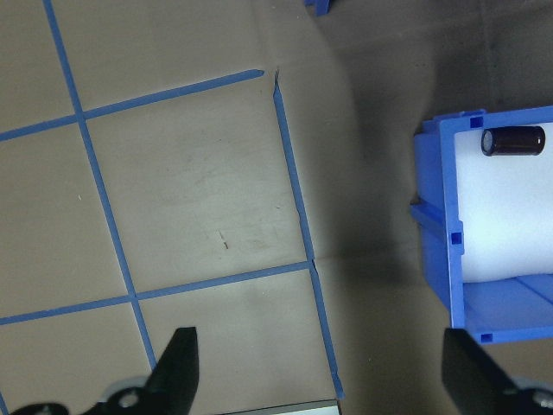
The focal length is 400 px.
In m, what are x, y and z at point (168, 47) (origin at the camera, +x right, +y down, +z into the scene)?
(-0.130, -0.187, 0.466)

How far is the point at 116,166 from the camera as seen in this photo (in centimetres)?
49.7

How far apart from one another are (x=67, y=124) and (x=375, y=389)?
516 mm

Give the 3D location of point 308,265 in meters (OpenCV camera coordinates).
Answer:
(0.035, 0.072, 0.500)

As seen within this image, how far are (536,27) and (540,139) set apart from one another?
131mm

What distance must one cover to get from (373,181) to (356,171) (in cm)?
2.4

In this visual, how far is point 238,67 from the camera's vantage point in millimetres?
464

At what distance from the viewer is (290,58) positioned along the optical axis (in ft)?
1.501

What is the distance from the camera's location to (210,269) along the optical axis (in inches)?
20.14

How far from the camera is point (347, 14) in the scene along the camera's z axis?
444 mm

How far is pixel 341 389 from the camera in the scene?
20.72 inches

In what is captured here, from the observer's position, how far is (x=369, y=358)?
0.516 m

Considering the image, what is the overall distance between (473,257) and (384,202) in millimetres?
120

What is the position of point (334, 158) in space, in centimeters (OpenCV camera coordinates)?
(6.5, -5.8, 47.4)

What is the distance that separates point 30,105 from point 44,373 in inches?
14.41

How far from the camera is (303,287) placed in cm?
50.6

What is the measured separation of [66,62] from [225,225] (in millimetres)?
273

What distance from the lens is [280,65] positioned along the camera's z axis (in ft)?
1.509
